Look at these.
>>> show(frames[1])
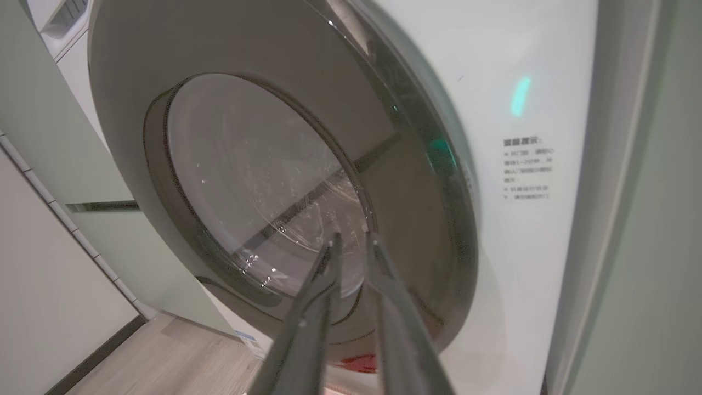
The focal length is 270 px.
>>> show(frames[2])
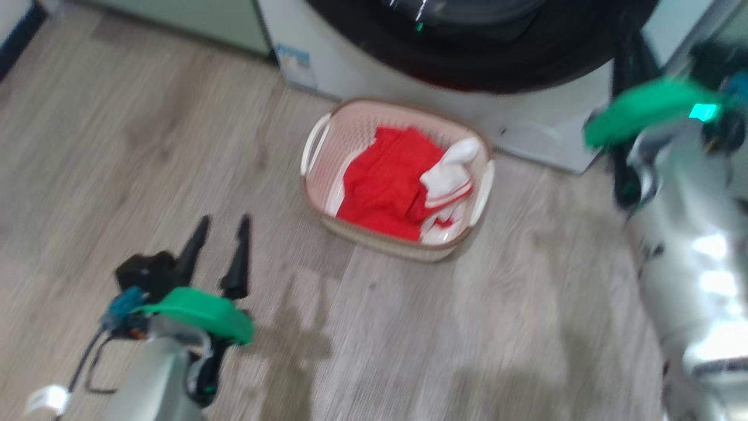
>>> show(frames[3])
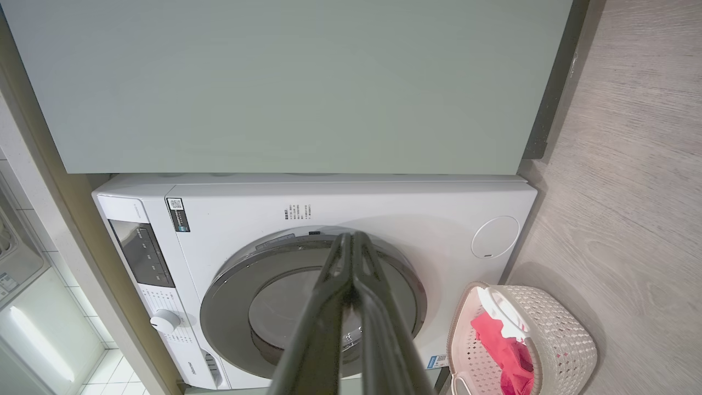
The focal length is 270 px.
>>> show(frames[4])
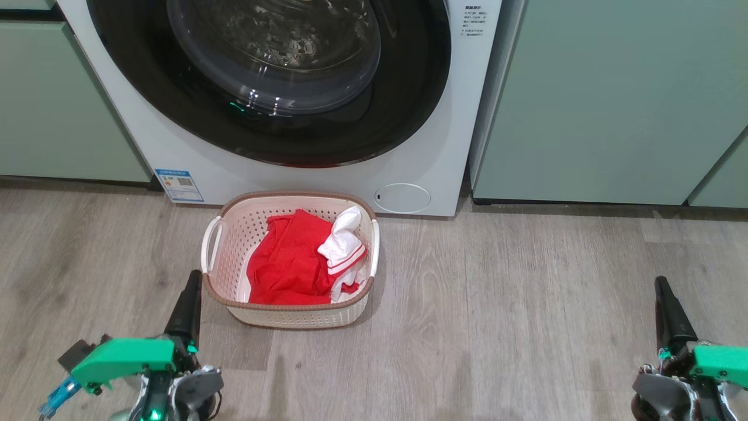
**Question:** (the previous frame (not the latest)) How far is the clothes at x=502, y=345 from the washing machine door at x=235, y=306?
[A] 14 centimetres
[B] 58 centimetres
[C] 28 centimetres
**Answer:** B

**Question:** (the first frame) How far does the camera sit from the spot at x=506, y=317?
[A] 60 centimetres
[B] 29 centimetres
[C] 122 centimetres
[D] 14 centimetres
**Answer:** B

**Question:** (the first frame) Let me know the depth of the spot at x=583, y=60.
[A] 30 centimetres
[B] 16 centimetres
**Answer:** B

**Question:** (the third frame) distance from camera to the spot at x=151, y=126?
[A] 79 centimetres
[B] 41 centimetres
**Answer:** B

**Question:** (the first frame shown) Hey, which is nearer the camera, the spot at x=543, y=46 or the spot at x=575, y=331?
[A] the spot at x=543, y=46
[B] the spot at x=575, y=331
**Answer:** A

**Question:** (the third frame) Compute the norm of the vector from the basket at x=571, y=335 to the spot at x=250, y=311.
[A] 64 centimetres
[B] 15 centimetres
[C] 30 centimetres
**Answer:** A

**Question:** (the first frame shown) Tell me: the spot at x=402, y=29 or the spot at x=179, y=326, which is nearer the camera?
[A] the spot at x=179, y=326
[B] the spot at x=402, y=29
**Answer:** B

